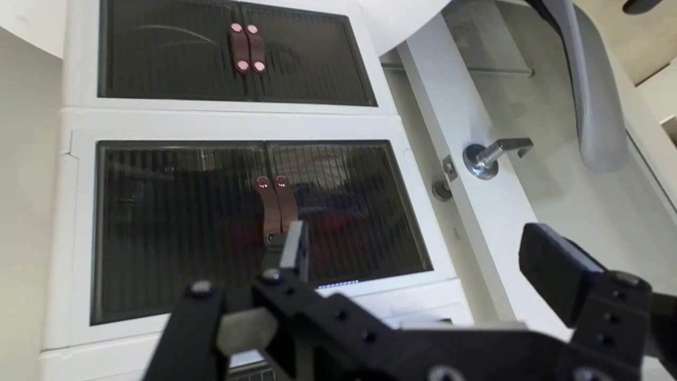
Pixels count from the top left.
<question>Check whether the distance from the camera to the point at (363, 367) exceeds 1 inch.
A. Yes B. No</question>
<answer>A</answer>
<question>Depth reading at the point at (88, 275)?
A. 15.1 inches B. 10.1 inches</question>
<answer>A</answer>
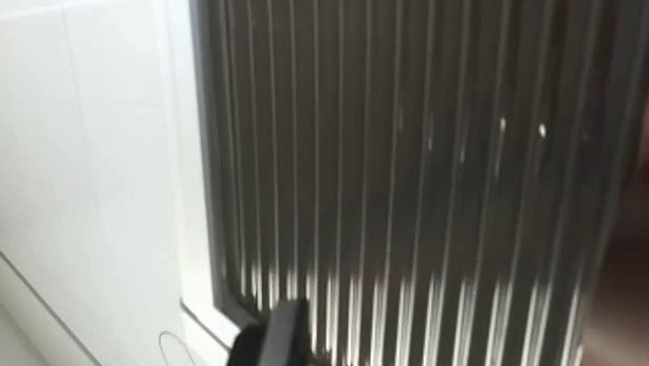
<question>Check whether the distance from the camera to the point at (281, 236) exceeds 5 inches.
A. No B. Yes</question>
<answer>B</answer>
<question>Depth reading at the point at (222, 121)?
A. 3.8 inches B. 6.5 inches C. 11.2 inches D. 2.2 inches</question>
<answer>C</answer>
